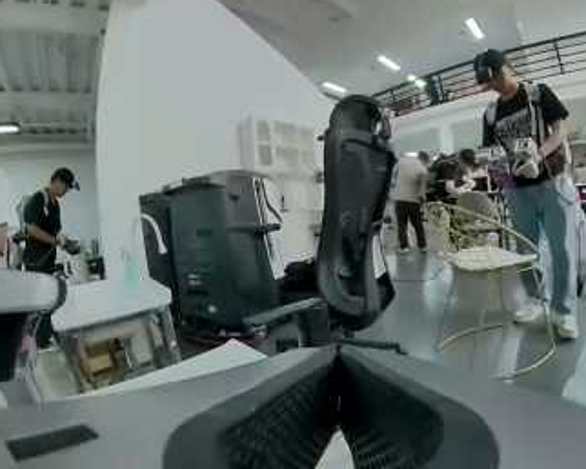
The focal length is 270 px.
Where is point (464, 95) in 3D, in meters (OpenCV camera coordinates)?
(3.345, -2.790, 4.385)

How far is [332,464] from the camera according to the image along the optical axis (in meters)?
0.272

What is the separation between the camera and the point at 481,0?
365.1 centimetres

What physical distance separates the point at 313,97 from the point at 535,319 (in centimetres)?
384.4

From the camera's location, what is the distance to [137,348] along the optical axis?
1650mm

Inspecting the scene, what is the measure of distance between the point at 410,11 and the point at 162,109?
5951 millimetres

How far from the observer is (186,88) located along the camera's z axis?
2.486 m

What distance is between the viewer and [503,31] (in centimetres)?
376.1

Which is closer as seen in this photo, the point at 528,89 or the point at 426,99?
the point at 528,89

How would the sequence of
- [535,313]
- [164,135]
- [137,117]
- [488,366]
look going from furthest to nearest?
[164,135] > [137,117] > [535,313] > [488,366]

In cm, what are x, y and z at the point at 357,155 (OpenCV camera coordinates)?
(21.2, -26.7, 87.9)

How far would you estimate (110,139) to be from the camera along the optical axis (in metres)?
1.582

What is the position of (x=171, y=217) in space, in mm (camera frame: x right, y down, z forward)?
(-793, -106, 1774)

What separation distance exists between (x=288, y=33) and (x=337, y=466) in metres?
8.143

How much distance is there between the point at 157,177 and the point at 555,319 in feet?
9.571

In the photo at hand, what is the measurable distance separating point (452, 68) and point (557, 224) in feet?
17.689

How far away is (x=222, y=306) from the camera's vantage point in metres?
1.587

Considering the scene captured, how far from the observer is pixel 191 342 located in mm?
1704

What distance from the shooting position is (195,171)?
8.503 feet

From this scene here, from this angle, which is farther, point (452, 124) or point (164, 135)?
point (452, 124)

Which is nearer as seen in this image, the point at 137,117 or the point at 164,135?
the point at 137,117

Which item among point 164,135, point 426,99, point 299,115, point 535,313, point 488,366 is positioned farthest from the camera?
point 426,99

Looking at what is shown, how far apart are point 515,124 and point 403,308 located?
53.32 inches
